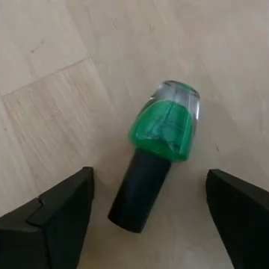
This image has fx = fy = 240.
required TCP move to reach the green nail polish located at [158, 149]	right 0.2 centimeters, up 1.8 centimeters and back 1.1 centimeters
